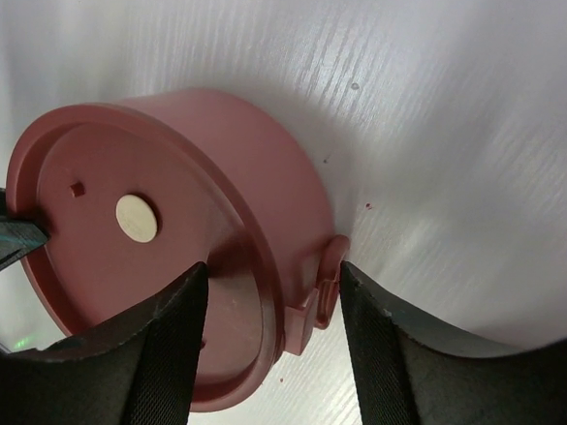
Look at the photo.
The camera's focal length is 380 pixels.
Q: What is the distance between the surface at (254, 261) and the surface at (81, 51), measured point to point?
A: 170 mm.
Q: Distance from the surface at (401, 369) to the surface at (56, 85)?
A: 247 mm.
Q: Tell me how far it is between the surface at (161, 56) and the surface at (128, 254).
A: 101 mm.
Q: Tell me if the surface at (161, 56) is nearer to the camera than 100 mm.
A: No.
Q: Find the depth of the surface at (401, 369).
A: 77 mm.
